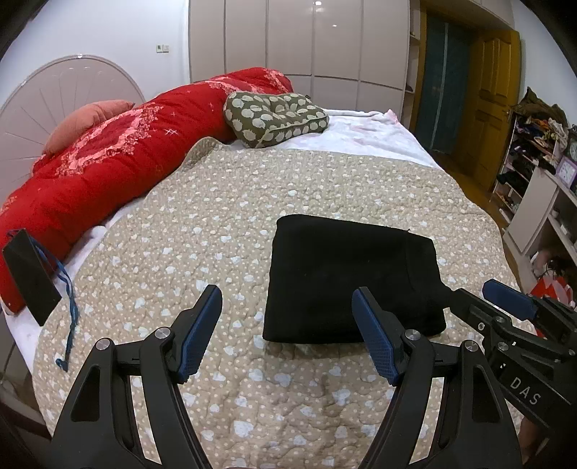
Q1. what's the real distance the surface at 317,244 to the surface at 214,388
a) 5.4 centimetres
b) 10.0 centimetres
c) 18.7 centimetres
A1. c

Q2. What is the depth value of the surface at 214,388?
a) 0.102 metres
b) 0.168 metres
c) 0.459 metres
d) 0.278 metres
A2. b

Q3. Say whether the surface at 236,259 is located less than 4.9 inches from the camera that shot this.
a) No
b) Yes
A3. a

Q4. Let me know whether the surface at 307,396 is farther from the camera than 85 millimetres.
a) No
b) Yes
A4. b

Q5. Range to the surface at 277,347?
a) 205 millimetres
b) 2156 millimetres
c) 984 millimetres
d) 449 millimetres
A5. a

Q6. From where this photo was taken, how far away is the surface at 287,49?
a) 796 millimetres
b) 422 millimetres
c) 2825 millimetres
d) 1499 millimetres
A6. d

